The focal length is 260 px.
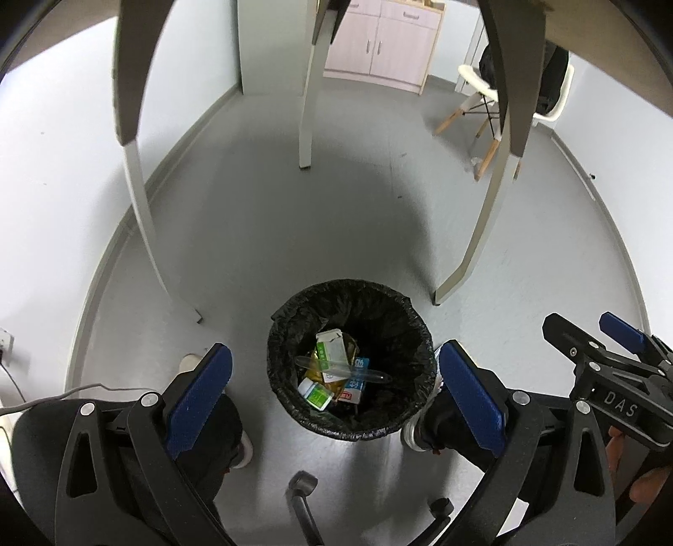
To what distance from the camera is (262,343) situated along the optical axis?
1.994ft

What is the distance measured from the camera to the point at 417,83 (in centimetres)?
138.1

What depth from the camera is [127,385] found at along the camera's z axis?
1.638 ft

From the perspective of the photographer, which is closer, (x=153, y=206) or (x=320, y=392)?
(x=320, y=392)

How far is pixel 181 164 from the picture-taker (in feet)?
2.948

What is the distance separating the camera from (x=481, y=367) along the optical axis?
61.7cm

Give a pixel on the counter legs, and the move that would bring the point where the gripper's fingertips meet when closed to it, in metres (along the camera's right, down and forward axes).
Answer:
[142, 209], offset (-0.285, -0.134, 0.169)

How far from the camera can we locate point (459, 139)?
1179mm

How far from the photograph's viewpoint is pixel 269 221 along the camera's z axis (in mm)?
780

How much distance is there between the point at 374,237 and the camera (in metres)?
0.786

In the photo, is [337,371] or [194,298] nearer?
[337,371]

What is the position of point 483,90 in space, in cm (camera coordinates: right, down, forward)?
(58.4, -72.3, 68.2)

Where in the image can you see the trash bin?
[290,336]

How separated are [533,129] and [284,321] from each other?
275.4cm

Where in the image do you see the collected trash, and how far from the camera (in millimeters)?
[332,370], 522 millimeters

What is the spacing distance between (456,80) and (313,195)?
6.586ft

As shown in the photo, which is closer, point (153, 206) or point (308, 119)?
point (308, 119)

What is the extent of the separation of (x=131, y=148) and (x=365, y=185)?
78.5 centimetres

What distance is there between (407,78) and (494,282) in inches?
60.00

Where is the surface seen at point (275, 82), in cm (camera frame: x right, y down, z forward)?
(-34.4, -113.7, 118.0)
